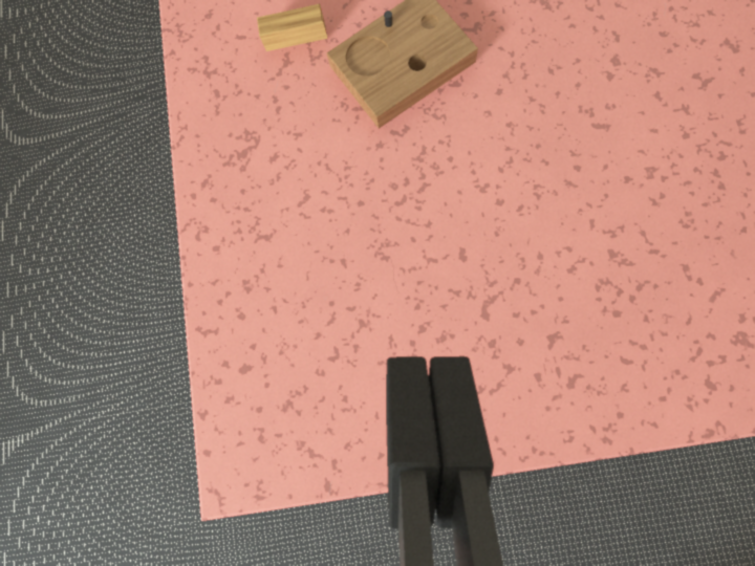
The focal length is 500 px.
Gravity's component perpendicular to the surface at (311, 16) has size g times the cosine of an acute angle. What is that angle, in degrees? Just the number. 0
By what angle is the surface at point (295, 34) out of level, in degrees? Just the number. 89
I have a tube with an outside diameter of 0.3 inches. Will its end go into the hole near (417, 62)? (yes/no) Yes
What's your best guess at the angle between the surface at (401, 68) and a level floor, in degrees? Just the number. 0
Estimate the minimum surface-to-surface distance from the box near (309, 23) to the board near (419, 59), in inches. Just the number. 0.9
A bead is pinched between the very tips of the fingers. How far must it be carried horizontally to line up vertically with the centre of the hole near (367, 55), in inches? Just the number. 9.6
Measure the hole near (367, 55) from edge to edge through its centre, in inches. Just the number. 1.3
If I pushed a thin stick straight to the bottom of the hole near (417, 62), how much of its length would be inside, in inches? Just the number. 0.5
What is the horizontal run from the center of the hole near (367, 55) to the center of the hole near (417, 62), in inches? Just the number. 1.5
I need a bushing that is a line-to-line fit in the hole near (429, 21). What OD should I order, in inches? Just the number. 0.5
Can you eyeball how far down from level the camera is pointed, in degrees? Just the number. 78
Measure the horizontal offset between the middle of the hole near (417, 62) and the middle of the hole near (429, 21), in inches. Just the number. 1.4
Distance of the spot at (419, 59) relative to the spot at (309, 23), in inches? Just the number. 3.5
